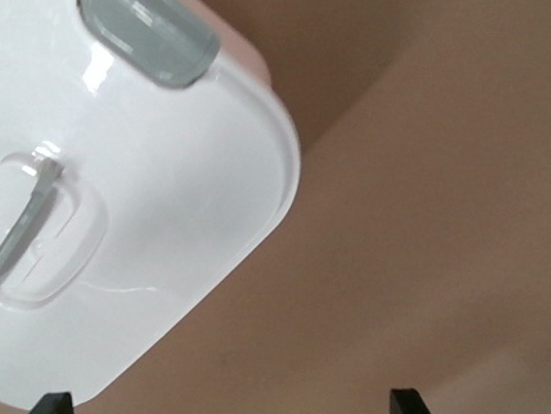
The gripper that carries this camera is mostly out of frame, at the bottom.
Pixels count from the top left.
Check whether the box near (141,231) sits less than 4 inches away from the jaw tips. True or false?
false
